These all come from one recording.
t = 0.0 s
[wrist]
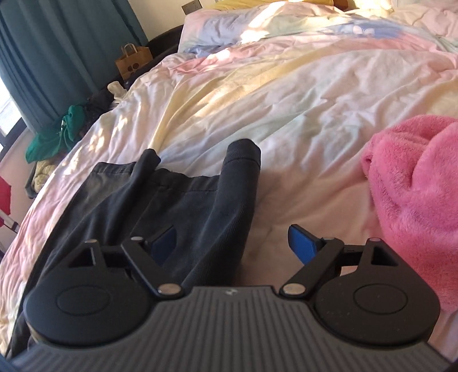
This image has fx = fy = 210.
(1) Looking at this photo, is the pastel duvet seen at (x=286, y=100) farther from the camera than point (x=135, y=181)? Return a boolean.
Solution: true
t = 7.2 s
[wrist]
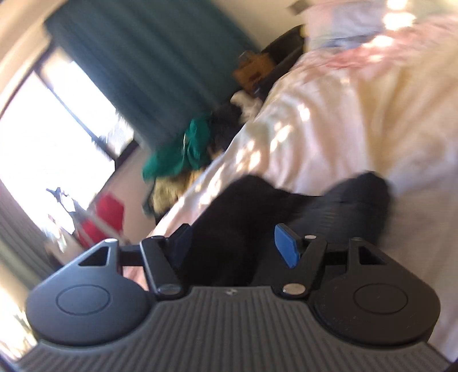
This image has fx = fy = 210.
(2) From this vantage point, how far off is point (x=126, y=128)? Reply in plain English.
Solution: The camera is 61 in from point (x=126, y=128).
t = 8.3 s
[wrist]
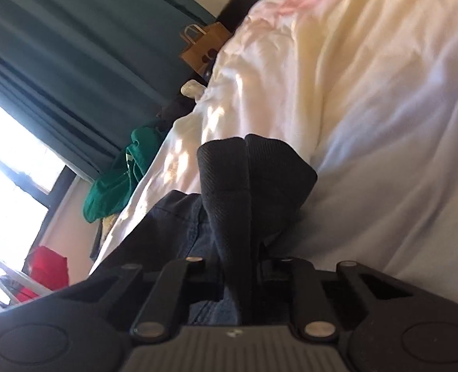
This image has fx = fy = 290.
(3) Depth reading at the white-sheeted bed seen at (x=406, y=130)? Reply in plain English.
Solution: Roughly 5 in.
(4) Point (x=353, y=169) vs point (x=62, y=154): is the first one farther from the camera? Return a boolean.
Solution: false
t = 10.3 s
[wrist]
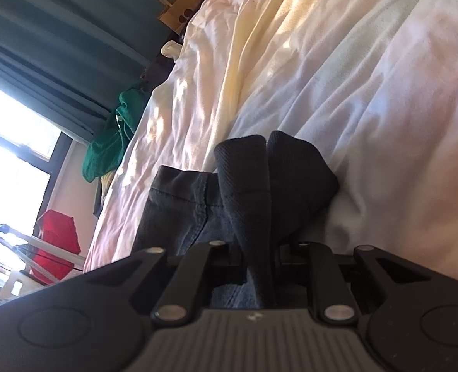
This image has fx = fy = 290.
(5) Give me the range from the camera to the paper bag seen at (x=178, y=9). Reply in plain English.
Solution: 54 in from the camera.
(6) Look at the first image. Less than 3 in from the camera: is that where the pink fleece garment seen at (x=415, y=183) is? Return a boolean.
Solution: false
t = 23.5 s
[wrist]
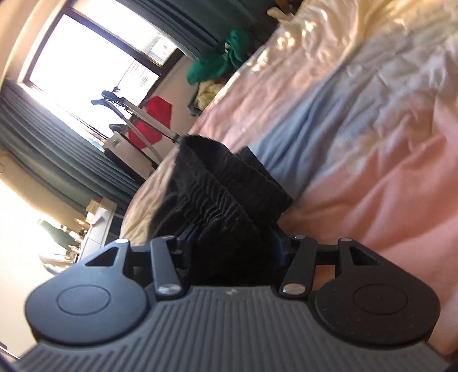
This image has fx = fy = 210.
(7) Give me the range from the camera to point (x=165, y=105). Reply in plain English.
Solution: I'd say 54 in.
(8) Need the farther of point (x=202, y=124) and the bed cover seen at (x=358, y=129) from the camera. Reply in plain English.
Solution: The farther one is point (x=202, y=124).
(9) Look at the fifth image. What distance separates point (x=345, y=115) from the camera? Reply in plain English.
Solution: About 9 in.
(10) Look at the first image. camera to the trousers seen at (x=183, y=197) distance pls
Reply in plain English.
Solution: Roughly 10 in from the viewpoint.
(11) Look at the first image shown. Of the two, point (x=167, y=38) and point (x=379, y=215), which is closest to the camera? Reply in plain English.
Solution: It looks like point (x=379, y=215) is nearer.
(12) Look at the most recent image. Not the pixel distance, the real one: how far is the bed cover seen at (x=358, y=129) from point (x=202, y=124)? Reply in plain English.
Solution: Straight line: 19 in.
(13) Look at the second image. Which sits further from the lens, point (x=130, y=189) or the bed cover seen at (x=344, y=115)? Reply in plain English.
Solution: Point (x=130, y=189) is further.
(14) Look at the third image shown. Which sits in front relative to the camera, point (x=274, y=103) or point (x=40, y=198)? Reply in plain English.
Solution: The nearer one is point (x=274, y=103).
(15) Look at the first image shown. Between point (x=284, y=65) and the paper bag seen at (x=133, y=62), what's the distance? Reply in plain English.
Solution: It comes to 56 in.
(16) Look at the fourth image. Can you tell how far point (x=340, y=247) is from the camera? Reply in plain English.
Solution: It's roughly 5 in from the lens.
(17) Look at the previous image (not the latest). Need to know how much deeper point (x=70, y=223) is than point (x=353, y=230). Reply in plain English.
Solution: 47 in behind.
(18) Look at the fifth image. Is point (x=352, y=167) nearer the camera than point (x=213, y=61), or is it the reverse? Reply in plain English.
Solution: I'd say point (x=352, y=167).
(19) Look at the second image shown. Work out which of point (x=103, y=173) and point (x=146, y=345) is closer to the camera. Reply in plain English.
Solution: Going with point (x=146, y=345).
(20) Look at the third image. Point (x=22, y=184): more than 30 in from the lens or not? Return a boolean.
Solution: true
